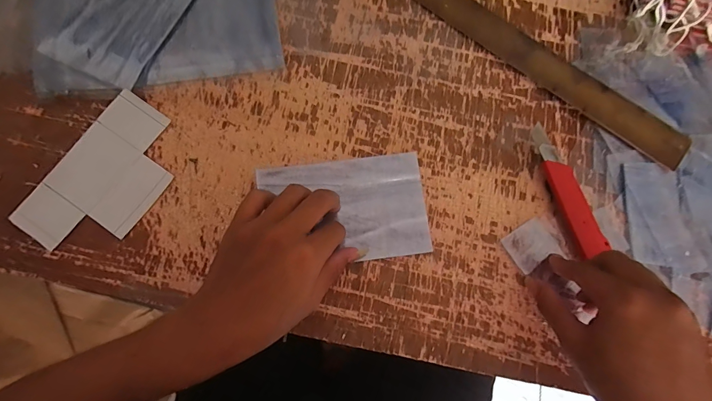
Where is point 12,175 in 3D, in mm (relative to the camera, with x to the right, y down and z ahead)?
(-349, -26, 344)

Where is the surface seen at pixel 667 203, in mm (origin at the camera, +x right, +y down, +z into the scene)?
(327, 3, 356)

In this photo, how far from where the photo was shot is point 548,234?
349 mm

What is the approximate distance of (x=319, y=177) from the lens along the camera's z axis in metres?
0.352

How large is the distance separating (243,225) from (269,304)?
69 millimetres

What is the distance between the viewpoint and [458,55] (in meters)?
0.406

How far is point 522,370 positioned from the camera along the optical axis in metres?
0.318

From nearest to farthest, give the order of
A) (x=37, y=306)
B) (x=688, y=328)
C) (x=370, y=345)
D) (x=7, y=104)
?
(x=688, y=328)
(x=370, y=345)
(x=7, y=104)
(x=37, y=306)

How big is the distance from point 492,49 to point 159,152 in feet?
1.298

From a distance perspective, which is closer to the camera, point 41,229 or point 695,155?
point 41,229

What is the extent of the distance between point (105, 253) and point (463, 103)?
0.405 metres

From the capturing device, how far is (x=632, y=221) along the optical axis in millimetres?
353

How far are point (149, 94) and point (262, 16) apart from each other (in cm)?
15.5

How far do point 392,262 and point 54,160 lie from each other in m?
0.364

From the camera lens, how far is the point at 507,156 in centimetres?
37.2

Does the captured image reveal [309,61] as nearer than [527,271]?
No

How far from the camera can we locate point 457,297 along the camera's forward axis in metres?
0.333

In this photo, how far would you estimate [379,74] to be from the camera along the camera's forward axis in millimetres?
394

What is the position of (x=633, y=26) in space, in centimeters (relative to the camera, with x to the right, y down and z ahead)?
(34.8, -21.8, 42.5)

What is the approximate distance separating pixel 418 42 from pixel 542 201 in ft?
0.761

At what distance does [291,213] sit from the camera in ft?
0.875

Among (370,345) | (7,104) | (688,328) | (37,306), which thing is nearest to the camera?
(688,328)
